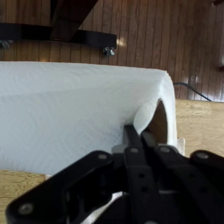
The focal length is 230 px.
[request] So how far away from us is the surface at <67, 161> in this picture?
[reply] 0.177m
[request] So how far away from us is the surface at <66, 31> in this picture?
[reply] 1.032m
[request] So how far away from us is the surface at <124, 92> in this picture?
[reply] 0.175m
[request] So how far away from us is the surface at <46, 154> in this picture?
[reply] 0.179m
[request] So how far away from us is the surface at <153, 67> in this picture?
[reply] 1.575m
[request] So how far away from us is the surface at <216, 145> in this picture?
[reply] 0.481m
